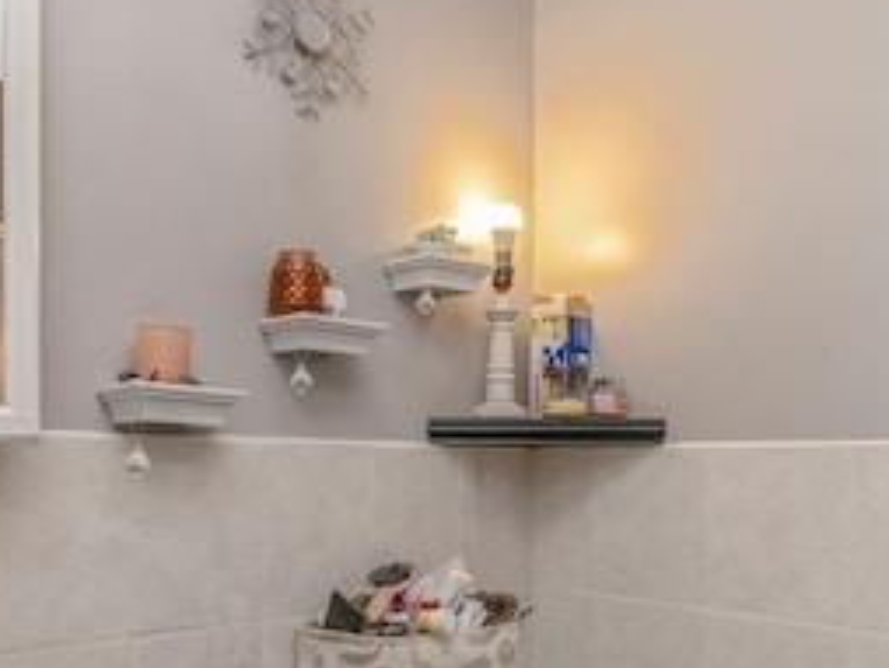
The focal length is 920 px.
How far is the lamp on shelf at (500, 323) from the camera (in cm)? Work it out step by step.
Edge pixels: (501, 203), (501, 417)
Actual span ≈ 39.0 cm
Span in the image = 417 - 203 = 214 px
Depth = focal length × actual span / span in the image = 920 × 39.0 / 214 = 167.7 cm
